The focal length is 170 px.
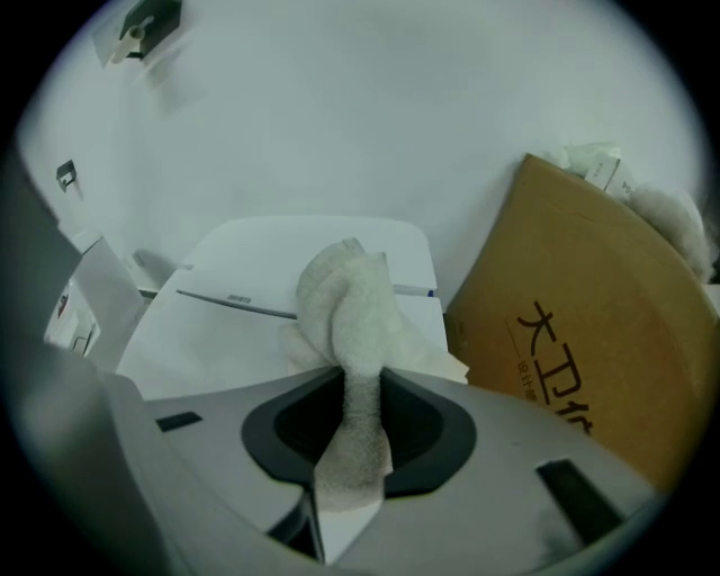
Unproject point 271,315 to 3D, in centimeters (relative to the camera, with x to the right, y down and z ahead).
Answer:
(-8.7, 3.2, 15.5)

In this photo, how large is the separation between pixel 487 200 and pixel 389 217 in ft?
0.771

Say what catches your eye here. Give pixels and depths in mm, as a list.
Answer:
- lid (225, 326): 145 mm
- cloth (343, 297): 115 mm

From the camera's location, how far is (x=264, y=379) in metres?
0.118

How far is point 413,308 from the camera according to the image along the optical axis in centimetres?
16.0

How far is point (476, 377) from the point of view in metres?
0.357

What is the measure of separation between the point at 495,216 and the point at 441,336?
386 millimetres

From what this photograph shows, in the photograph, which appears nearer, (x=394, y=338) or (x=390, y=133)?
(x=394, y=338)

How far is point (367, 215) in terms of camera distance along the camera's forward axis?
14.76 inches

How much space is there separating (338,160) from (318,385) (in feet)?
1.197

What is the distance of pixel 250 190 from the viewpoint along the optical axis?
0.335 m

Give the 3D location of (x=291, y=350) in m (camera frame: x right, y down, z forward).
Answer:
(-0.055, 0.054, 0.127)

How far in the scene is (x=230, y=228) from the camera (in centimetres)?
26.1

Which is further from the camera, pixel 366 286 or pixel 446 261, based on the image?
pixel 446 261

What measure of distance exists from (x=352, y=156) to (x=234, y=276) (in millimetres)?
294

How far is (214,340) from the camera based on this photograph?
0.442 ft

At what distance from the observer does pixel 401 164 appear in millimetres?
289
